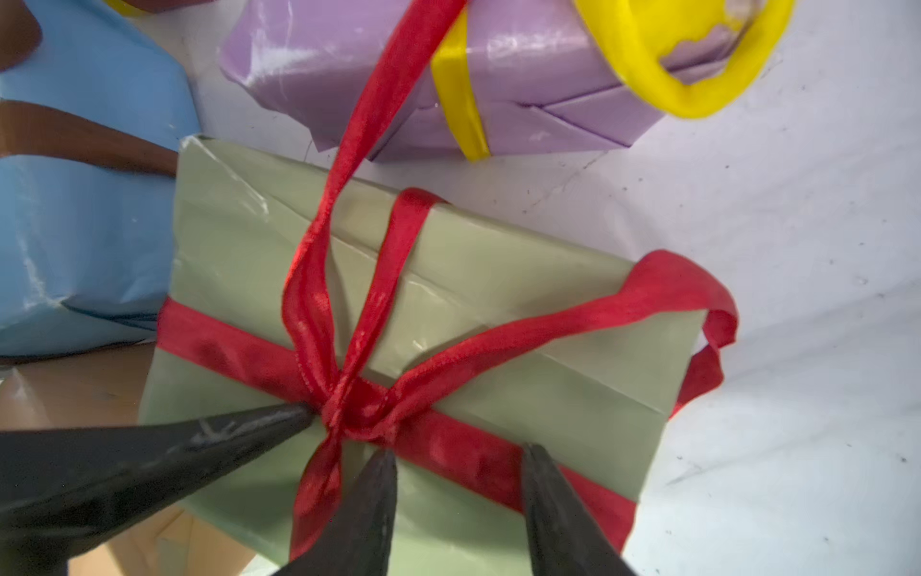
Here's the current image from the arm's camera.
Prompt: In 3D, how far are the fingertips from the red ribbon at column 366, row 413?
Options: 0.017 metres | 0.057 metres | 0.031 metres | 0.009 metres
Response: 0.031 metres

